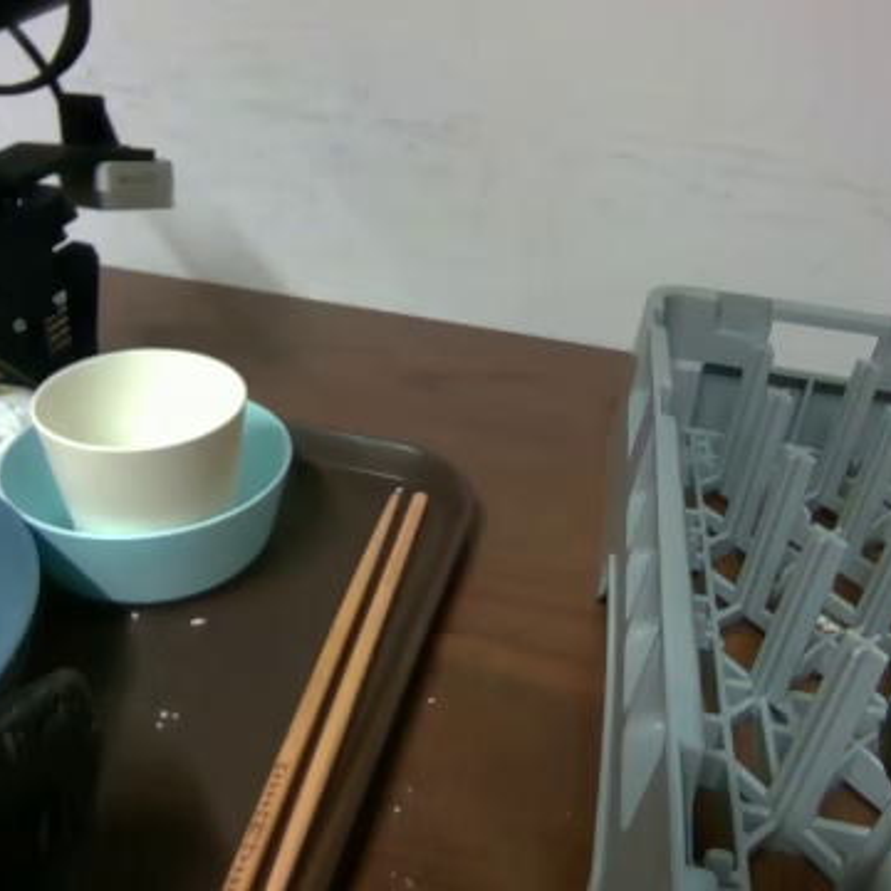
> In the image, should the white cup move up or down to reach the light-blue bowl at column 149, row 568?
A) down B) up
A)
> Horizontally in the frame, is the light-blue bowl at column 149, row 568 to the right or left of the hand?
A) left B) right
A)
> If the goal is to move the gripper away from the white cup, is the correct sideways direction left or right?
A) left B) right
B)
